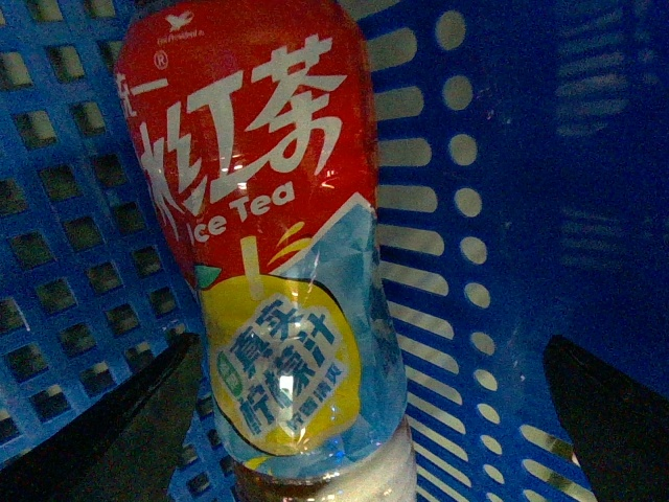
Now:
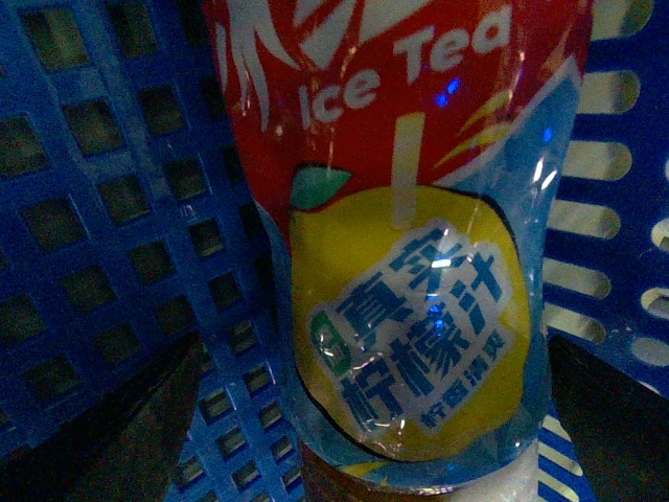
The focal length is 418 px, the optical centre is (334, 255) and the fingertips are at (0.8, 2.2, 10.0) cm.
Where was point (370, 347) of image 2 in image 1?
[252, 375]
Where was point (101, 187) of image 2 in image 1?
[88, 272]
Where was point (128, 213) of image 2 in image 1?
[106, 286]
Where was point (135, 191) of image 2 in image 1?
[111, 271]
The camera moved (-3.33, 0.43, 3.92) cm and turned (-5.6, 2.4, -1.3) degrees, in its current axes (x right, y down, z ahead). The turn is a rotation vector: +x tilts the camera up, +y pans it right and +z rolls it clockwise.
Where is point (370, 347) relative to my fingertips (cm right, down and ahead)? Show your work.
Match in image 1: (252, 375)
Lens distortion: small
Without the rotation = (252, 375) rotated by (5.6, -2.4, 1.3) degrees = (234, 331)
Shift in x = 234 - 370 = -136 px
Pixels from centre = 234 - 334 = -100 px
Depth = (focal length * move right - pixels from centre * move ahead) / shift = (418 * (-3.33) - (-100) * 3.92) / (-136) = (-1391.94 - (-392)) / (-136) = -999.94 / (-136) = 7.4 cm
Right of the camera = (x - centre x) * depth / focal length = (370 - 334) * 7.4 / 418 = 0.6 cm
Down from the camera = (y - centre y) * depth / focal length = (347 - 255) * 7.4 / 418 = 1.6 cm
Offset = (right, down, depth) - fingertips = (0.6, 1.6, 7.4) - (0.8, 2.2, 10.0) = (-0.2, -0.6, -2.6) cm
Between the fingers? no
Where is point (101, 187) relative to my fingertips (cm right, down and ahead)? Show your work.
Match in image 1: (88, 272)
Lens distortion: small
Without the rotation = (88, 272) rotated by (5.6, -2.4, 1.3) degrees = (64, 225)
Shift in y = 225 - 187 = 38 px
Pixels from centre = 225 - 255 = -30 px
Depth = (focal length * move down - pixels from centre * move ahead) / shift = (418 * 0.43 - (-30) * 3.92) / 38 = (179.74 - (-117.6)) / 38 = 297.34 / 38 = 7.8 cm
Right of the camera = (x - centre x) * depth / focal length = (101 - 334) * 7.8 / 418 = -4.3 cm
Down from the camera = (y - centre y) * depth / focal length = (187 - 255) * 7.8 / 418 = -1.3 cm
Offset = (right, down, depth) - fingertips = (-4.3, -1.3, 7.8) - (0.8, 2.2, 10.0) = (-5.1, -3.5, -2.2) cm
Between the fingers? no
